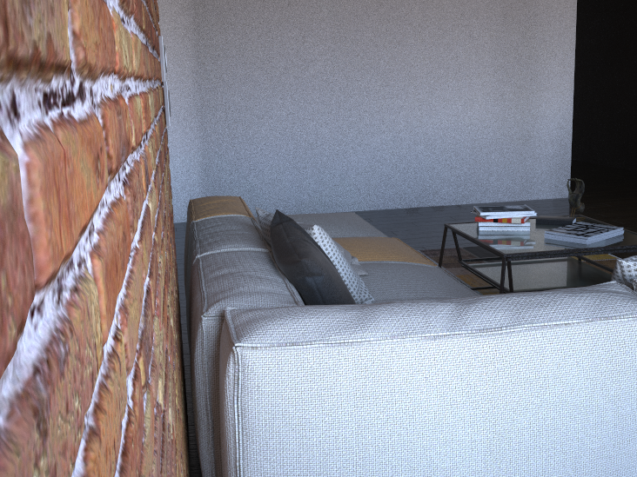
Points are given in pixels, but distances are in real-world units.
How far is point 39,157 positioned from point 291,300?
5.88 feet

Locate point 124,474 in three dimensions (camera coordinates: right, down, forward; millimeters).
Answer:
(-107, 130, 418)

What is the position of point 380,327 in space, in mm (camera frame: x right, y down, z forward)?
(137, 197, 1717)

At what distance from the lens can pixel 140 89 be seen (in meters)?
0.99

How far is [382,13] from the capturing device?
22.0 ft

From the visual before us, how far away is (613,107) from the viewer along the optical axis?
30.5ft

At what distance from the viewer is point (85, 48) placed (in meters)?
0.36

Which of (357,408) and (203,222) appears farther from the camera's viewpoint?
(203,222)

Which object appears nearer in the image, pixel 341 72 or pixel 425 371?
pixel 425 371

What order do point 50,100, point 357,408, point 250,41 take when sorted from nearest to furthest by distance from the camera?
point 50,100
point 357,408
point 250,41

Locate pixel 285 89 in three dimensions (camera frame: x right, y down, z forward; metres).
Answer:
(-0.28, -1.29, 6.68)

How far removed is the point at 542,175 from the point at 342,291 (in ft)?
17.7

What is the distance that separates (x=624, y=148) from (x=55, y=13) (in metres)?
9.61

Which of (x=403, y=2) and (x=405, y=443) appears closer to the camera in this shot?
(x=405, y=443)

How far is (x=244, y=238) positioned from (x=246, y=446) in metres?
1.17

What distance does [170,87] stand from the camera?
650cm

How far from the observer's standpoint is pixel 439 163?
23.1 feet

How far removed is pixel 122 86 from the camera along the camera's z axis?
66 centimetres

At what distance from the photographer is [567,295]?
186 centimetres

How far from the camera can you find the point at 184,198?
6702 millimetres

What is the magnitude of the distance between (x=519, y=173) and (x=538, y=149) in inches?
10.7

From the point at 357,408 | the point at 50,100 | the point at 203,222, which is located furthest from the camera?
the point at 203,222

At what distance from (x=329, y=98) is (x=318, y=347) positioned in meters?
5.30
